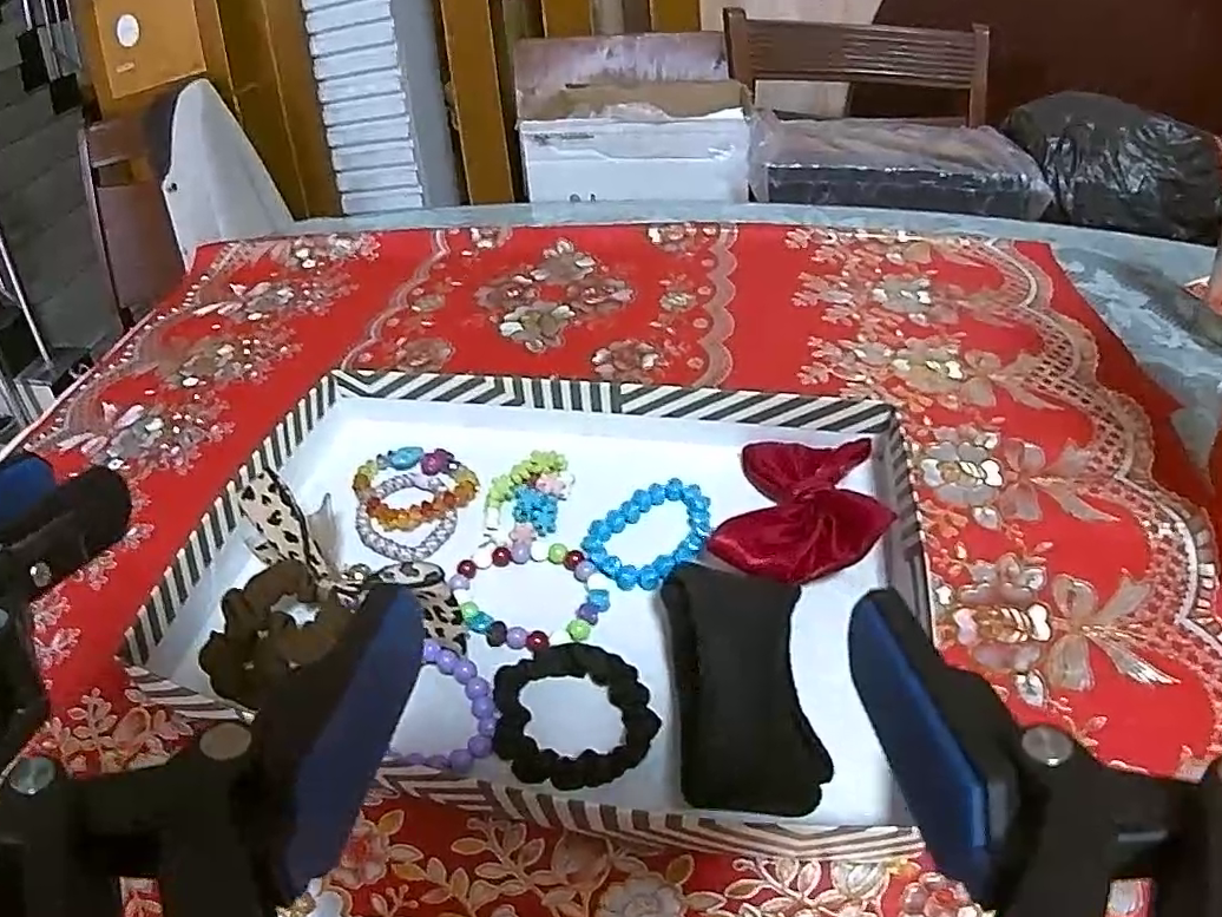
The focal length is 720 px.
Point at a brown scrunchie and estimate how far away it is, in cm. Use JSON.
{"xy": [274, 639], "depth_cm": 26.5}
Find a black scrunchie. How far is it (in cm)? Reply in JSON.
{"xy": [575, 715], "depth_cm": 26.5}
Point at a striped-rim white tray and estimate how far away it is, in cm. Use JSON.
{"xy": [616, 399], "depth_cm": 38.8}
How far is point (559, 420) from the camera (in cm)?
40.1
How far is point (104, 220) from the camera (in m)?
1.155
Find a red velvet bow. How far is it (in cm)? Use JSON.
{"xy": [799, 509], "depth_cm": 32.2}
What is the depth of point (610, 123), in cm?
74.5
